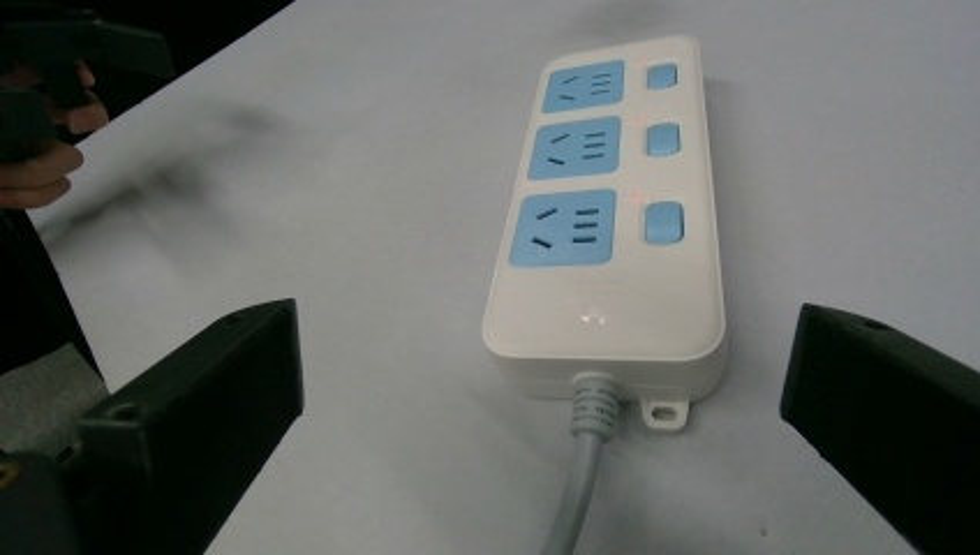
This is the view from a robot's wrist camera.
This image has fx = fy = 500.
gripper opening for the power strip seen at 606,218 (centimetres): 6.9
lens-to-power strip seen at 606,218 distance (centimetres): 16.9
